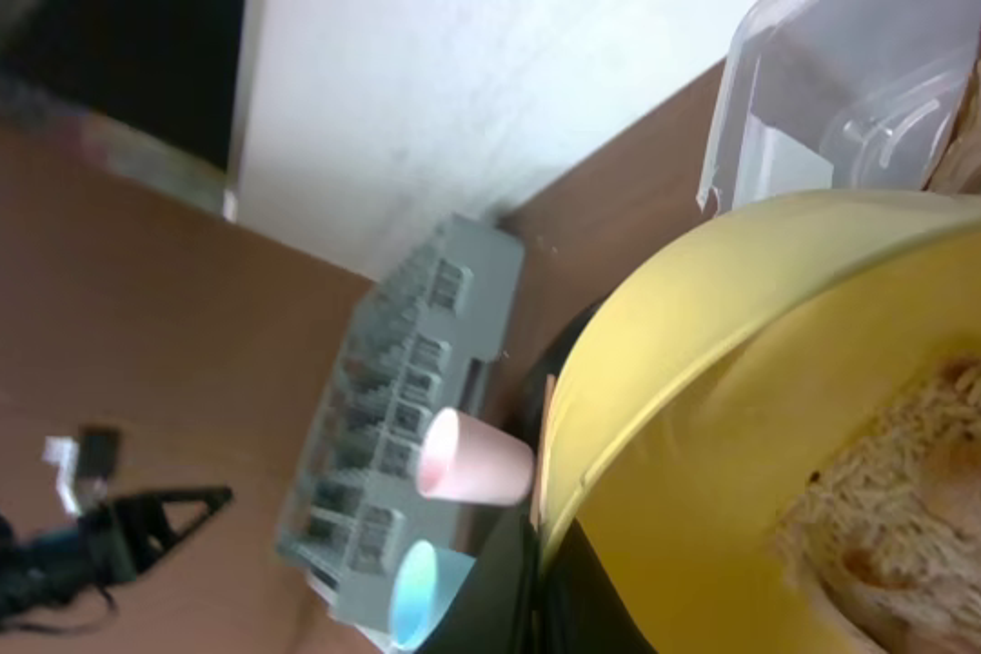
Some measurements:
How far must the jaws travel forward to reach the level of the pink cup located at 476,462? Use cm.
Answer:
Estimated 32.4 cm.
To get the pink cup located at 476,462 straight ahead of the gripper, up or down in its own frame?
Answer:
Move down.
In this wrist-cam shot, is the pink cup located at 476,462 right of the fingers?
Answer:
no
